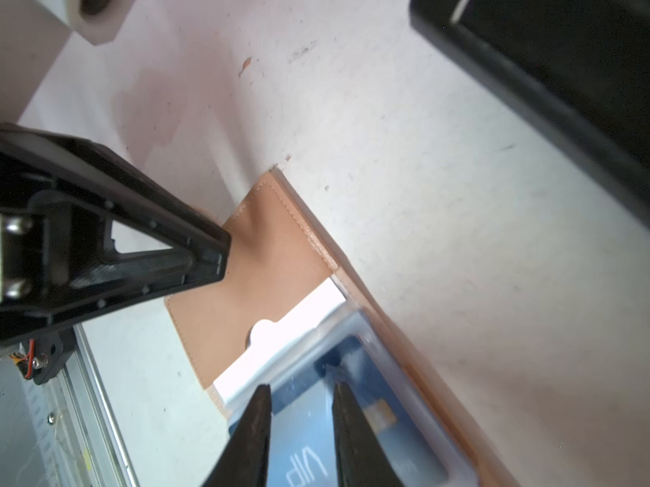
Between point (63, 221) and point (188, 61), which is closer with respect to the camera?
point (63, 221)

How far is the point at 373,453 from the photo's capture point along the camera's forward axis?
0.065 m

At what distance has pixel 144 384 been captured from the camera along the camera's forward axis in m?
0.180

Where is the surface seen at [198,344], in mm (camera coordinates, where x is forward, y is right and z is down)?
(154, -75, 55)

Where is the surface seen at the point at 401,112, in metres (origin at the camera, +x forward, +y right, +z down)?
(0.109, 0.029, -0.048)

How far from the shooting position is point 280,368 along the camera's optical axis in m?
0.128

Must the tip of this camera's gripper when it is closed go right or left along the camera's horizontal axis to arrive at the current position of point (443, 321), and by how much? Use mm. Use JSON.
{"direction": "right", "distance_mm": 53}

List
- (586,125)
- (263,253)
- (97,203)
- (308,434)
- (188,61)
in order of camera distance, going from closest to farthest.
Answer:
1. (586,125)
2. (97,203)
3. (308,434)
4. (263,253)
5. (188,61)

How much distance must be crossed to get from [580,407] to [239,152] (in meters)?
0.164

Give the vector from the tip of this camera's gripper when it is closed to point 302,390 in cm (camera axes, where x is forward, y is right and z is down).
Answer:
(2.3, -0.1, 0.9)

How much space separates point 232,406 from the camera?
14.5 centimetres

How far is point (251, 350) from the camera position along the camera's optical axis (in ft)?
0.452

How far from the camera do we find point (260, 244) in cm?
13.6

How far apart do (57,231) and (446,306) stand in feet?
0.473

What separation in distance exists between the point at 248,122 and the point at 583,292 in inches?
5.85

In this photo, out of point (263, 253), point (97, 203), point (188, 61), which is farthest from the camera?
point (188, 61)

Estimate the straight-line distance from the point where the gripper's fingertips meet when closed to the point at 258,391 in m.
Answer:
0.016

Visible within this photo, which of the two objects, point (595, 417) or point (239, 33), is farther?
point (239, 33)

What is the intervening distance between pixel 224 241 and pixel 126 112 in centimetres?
14.1

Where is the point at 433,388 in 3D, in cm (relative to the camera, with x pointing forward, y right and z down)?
(10.8, 4.1, 5.2)

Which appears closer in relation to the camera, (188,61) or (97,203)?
(97,203)

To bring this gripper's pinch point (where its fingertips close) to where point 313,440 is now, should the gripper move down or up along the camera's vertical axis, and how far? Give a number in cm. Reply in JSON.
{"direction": "down", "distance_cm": 2.7}

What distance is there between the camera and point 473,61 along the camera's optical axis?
0.250ft

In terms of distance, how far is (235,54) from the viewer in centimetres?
14.1

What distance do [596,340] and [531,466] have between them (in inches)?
1.76

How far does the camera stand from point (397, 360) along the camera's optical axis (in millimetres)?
111

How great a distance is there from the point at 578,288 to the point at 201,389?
18.0 cm
